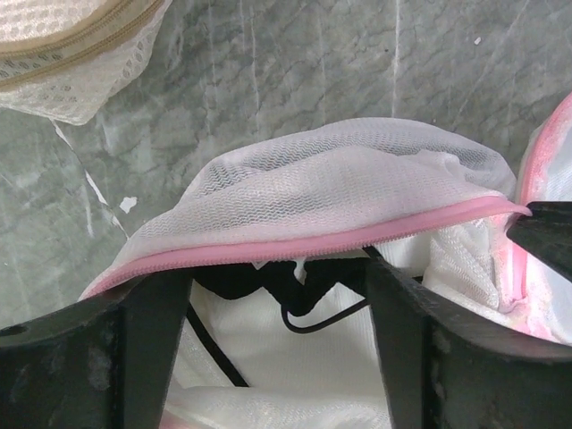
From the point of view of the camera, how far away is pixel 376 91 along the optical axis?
0.200m

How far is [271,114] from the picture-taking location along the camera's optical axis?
19.1 cm

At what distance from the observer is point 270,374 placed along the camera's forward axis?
0.175 metres

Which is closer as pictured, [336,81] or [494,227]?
[494,227]

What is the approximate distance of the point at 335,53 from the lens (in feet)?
0.627

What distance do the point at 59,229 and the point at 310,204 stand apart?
0.435 feet

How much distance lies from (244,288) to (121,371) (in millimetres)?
81

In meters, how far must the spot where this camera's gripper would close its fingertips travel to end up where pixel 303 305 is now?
0.037

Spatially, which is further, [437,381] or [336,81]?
[336,81]

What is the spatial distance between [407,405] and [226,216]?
0.226ft

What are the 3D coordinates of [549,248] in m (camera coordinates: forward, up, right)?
(0.124, -0.011, 0.087)

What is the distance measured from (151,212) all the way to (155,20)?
0.084m

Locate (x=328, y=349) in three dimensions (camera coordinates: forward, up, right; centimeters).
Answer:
(17.9, -6.3, 2.0)

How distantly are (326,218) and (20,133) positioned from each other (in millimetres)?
145

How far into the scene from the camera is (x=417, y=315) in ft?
0.291

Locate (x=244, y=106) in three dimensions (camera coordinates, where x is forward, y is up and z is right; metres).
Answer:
(0.187, 0.052, -0.020)

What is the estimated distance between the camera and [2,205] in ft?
0.565

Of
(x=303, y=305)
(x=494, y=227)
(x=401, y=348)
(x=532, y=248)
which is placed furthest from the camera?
(x=303, y=305)

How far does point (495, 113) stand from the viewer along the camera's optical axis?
219mm

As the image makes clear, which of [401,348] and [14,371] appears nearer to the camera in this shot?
[14,371]

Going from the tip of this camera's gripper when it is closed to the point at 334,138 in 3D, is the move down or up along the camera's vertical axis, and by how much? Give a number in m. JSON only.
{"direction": "up", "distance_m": 0.046}

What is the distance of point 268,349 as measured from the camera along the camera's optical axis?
0.177 metres

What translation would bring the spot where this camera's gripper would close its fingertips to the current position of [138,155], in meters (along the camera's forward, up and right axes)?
(0.031, 0.046, -0.065)

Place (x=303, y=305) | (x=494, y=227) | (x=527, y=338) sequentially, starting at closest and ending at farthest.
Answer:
(x=527, y=338) < (x=494, y=227) < (x=303, y=305)

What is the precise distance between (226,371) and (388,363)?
82mm

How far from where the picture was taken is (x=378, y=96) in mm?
201

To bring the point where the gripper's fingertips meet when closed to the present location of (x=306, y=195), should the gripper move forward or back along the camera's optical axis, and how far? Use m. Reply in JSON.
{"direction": "back", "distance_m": 0.038}
